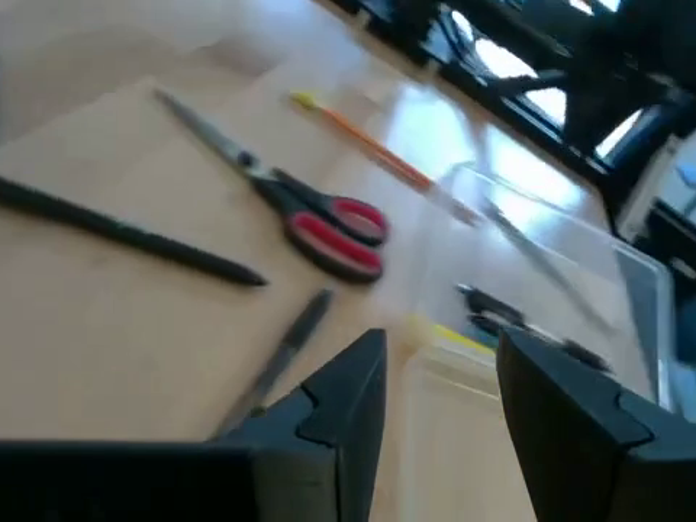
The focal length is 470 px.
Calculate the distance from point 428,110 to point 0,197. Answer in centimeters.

roughly 42.9 cm

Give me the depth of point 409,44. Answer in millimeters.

roughly 611 mm

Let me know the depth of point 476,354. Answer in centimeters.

roughly 31.2 cm

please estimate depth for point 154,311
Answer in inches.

roughly 9.0 in

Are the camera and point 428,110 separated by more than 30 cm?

yes

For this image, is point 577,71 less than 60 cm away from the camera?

yes

